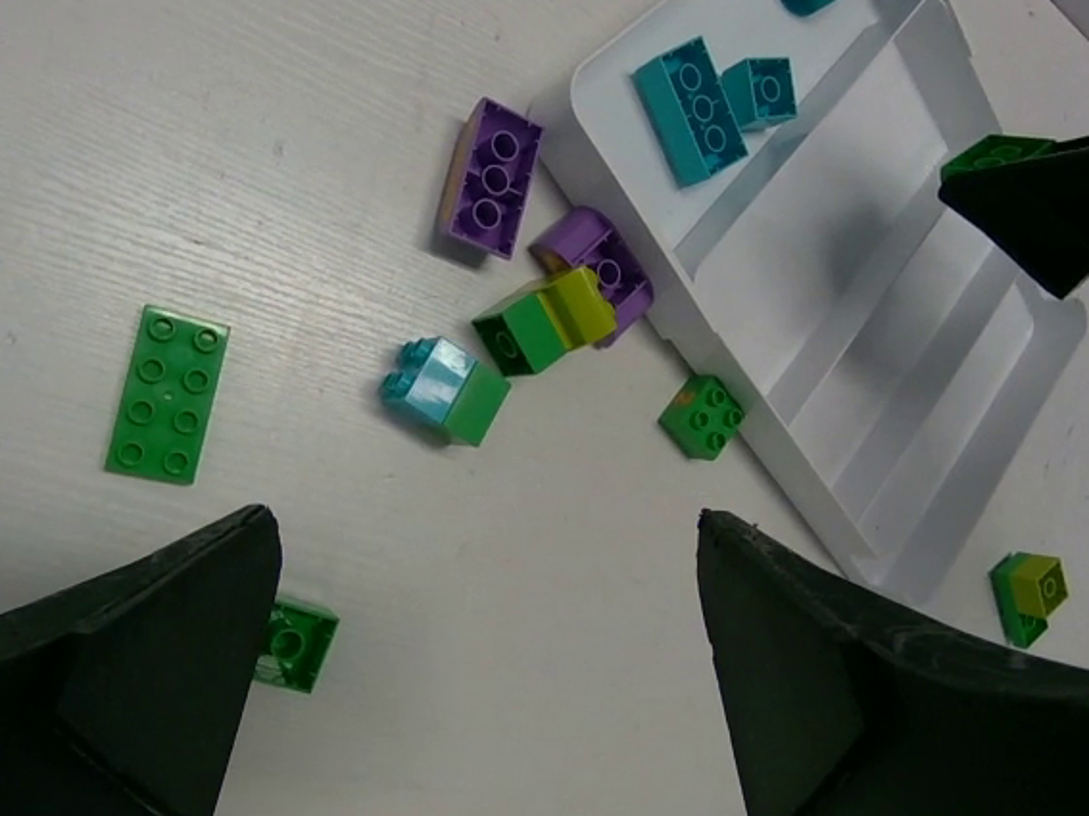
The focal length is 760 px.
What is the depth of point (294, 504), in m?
0.315
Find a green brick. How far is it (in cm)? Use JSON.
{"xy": [177, 352], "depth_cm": 28.4}
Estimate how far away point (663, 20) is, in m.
0.388
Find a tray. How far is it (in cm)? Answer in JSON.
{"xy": [892, 356], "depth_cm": 47.9}
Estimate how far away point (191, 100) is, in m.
0.291
